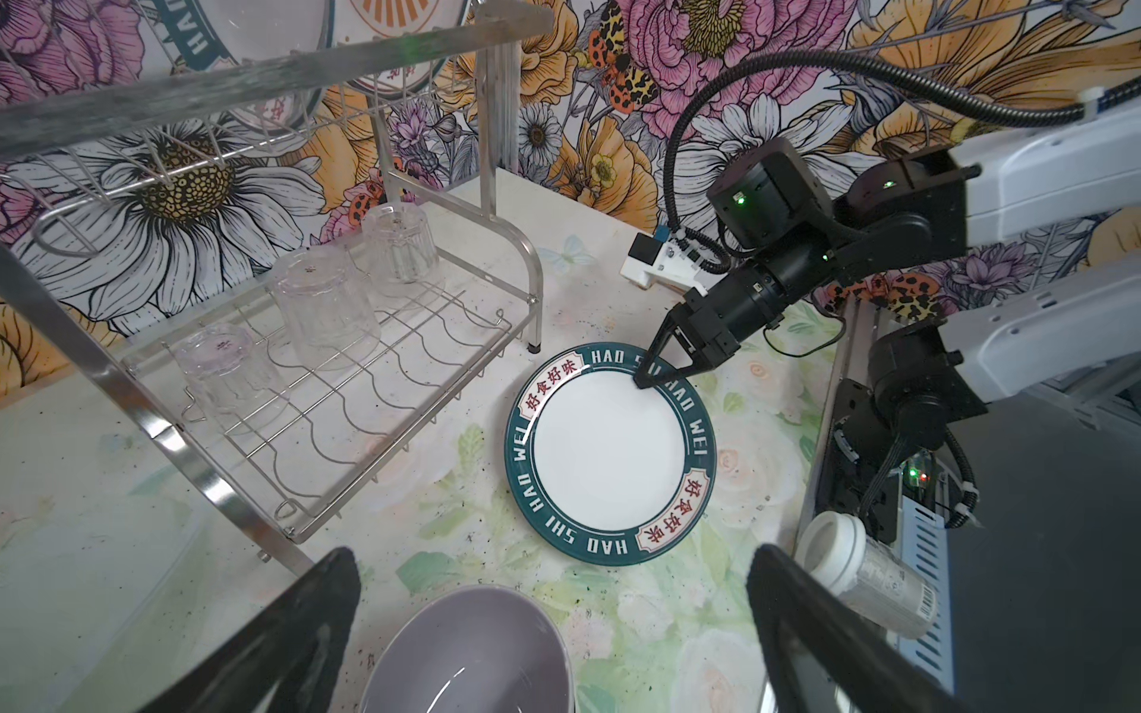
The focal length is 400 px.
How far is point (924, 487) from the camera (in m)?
0.441
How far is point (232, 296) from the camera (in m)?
0.558
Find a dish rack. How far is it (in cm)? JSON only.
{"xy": [279, 476], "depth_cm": 38.1}
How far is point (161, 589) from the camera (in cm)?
31.4
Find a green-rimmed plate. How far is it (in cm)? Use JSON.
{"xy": [608, 449], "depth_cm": 41.1}
